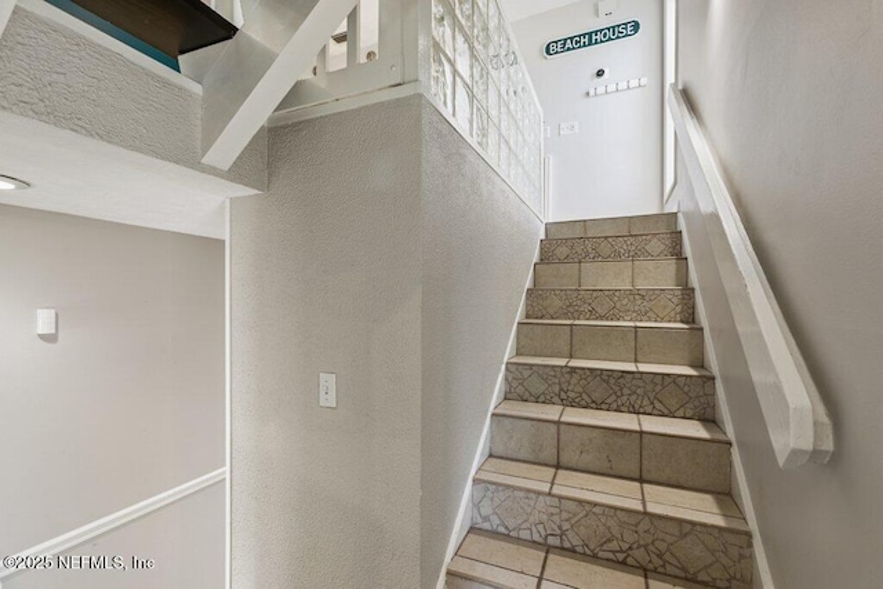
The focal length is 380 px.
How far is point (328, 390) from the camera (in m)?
1.155
